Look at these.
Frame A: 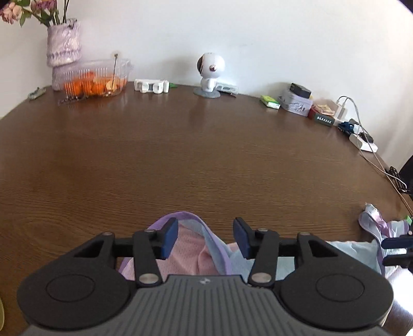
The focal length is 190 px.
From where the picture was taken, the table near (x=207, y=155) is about 13 inches away.
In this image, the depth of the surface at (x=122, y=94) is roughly 19 inches.
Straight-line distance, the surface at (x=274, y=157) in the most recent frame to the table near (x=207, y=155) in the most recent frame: 5 inches.
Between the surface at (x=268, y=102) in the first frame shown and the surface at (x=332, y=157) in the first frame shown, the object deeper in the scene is the surface at (x=268, y=102) in the first frame shown.
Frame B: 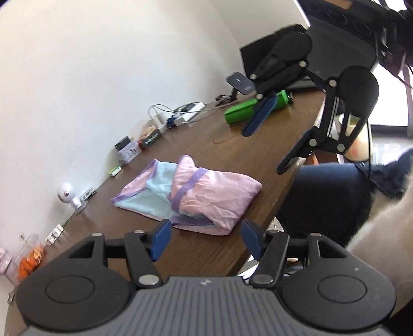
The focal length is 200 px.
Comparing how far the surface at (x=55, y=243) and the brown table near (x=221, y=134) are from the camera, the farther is the surface at (x=55, y=243).
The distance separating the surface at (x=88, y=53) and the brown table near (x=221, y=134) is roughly 33 inches.
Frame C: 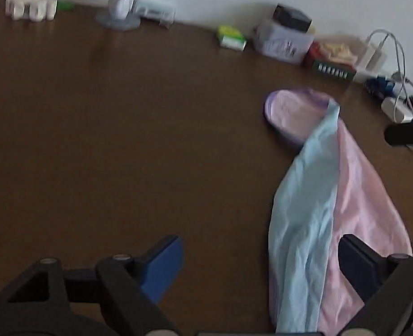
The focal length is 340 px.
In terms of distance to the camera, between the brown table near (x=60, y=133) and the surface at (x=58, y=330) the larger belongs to the brown table near (x=60, y=133).
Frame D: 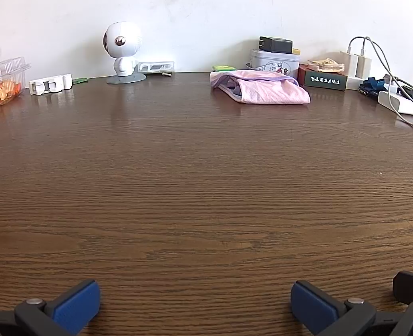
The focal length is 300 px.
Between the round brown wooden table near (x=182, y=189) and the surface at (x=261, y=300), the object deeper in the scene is the round brown wooden table near (x=182, y=189).
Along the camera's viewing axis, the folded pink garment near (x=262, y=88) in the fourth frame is 18 inches out.
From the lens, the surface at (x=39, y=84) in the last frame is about 22 inches away.
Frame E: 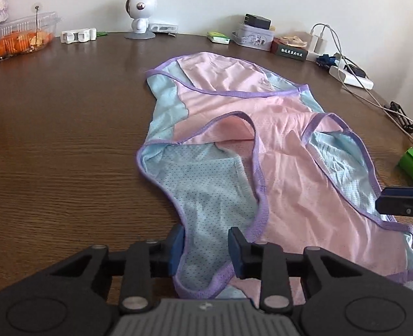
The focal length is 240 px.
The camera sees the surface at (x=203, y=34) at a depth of 26 inches.
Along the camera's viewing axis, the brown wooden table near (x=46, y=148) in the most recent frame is 9 inches out.
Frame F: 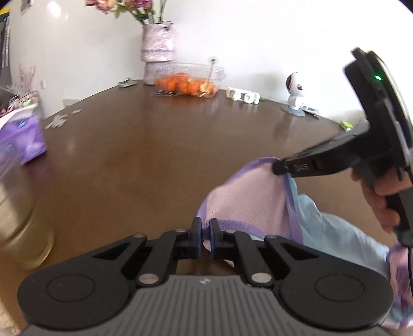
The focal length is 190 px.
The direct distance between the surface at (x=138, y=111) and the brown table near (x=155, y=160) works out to 9 inches.
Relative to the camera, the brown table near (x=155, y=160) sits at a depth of 11 inches.
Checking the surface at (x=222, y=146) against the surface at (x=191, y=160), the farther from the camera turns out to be the surface at (x=222, y=146).
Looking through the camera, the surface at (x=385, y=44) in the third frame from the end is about 26 inches away.
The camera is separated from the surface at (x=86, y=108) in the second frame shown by 29 inches.
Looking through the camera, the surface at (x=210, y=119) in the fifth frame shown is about 11 inches away.
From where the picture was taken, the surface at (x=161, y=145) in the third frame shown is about 13 inches away.
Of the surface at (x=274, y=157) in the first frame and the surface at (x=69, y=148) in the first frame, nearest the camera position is the surface at (x=69, y=148) in the first frame.
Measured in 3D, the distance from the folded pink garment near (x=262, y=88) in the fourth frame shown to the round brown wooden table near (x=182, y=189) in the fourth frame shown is 11 inches.
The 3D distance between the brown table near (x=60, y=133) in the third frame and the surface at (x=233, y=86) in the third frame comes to 10 inches.
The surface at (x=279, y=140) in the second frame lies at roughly 12 inches from the camera.
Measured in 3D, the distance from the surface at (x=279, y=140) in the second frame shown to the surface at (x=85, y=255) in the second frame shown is 12 inches.
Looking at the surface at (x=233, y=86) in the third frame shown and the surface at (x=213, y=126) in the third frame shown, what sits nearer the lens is the surface at (x=213, y=126) in the third frame shown.
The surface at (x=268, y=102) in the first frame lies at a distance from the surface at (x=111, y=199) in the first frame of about 22 inches.
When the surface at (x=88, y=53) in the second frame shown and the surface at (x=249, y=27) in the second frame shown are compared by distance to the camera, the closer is the surface at (x=88, y=53) in the second frame shown.
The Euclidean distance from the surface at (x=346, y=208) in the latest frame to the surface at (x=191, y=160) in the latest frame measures 10 inches.
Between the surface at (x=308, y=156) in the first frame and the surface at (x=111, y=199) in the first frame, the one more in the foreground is the surface at (x=111, y=199) in the first frame.
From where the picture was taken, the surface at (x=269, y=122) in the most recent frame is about 18 inches away.
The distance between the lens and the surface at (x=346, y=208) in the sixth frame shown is 9 inches.
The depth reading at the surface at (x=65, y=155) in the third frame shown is 12 inches.
